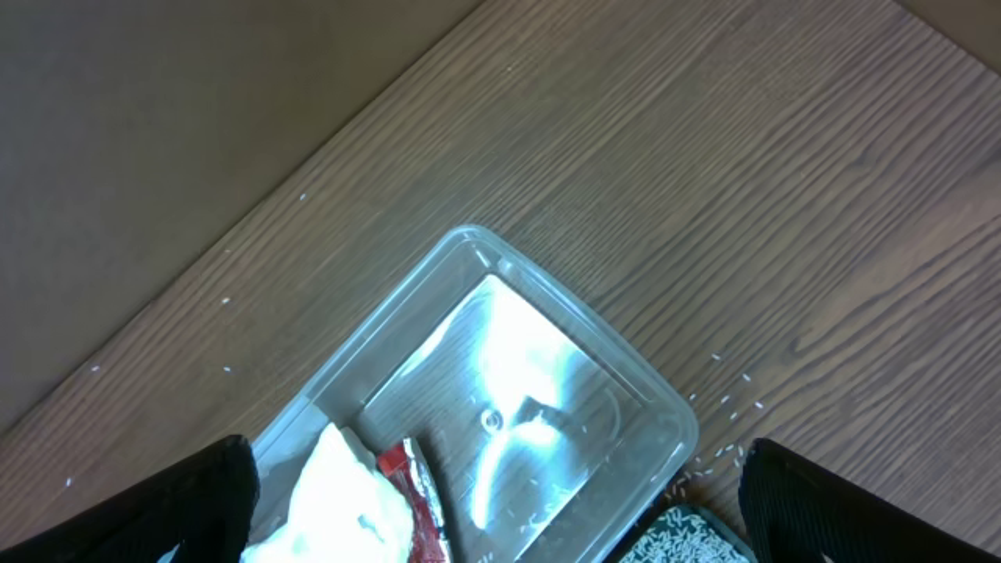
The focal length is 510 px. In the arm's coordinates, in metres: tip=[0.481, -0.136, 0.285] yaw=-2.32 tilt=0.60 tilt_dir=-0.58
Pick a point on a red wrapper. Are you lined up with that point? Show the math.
Red wrapper: pixel (401, 460)
Spot straight below the gripper: (540, 390)
Error right in the image ≈ -0.098 m
Error up in the image ≈ -0.049 m
Image right, in the arm's axes = (cos(yaw), sin(yaw)) = (cos(-2.32), sin(-2.32)) = (-0.681, -0.732)
Image up, in the arm's axes = (-sin(yaw), cos(yaw)) = (0.732, -0.681)
Move = error right × image right + error up × image up = -0.098 × (-0.681, -0.732) + (-0.049) × (0.732, -0.681) = (0.031, 0.105) m
New position = tip + move = (0.481, -0.136) + (0.031, 0.105) = (0.512, -0.031) m
Distance to move = √(0.031² + 0.105²) = 0.109 m
Lined up (within 0.02 m)? 0.109 ≥ 0.02, so no
